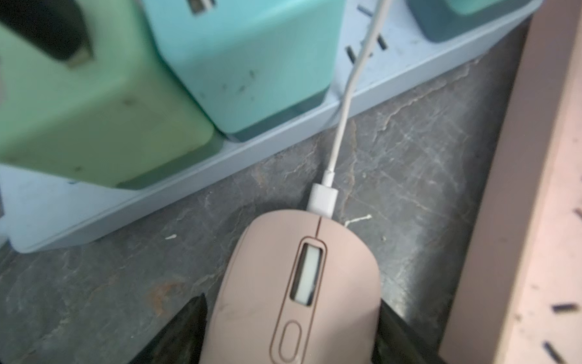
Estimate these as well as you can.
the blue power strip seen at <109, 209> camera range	8.2 cm.
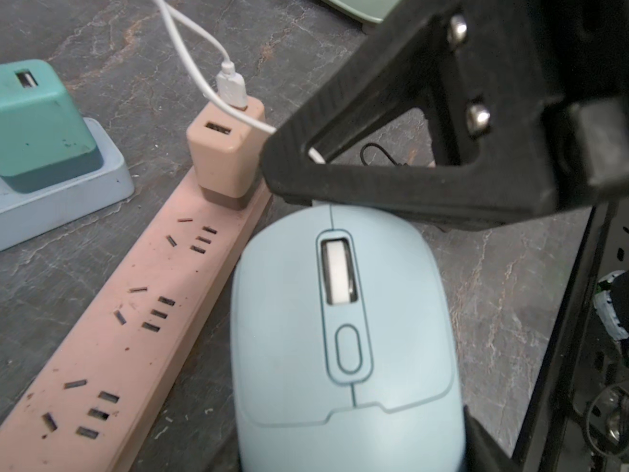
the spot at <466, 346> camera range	20.4 cm.
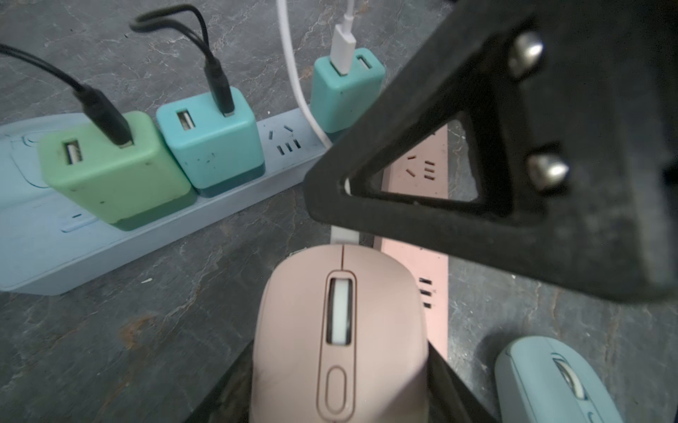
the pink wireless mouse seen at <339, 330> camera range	7.5 cm.
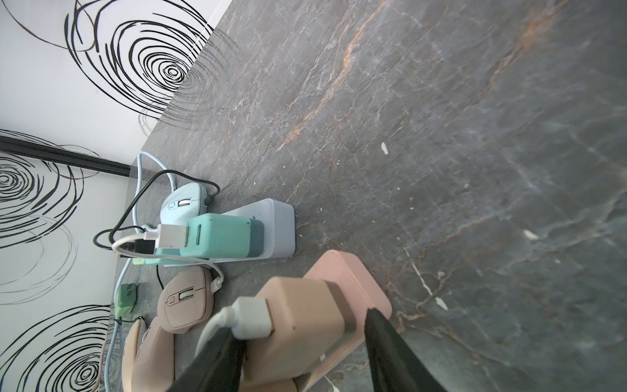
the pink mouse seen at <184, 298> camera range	23.9 cm.
